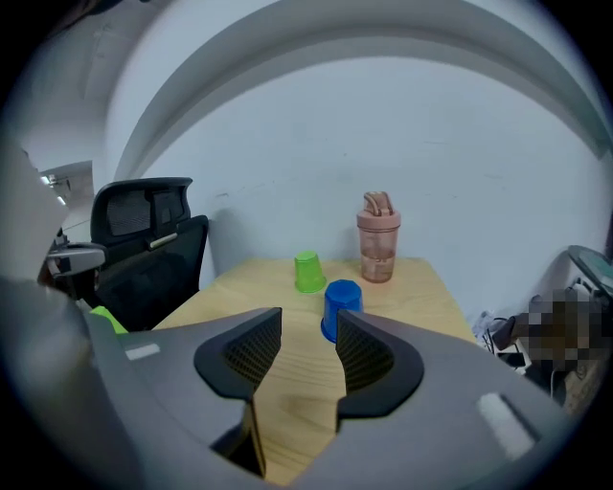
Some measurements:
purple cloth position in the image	Not visible
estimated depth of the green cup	11 in
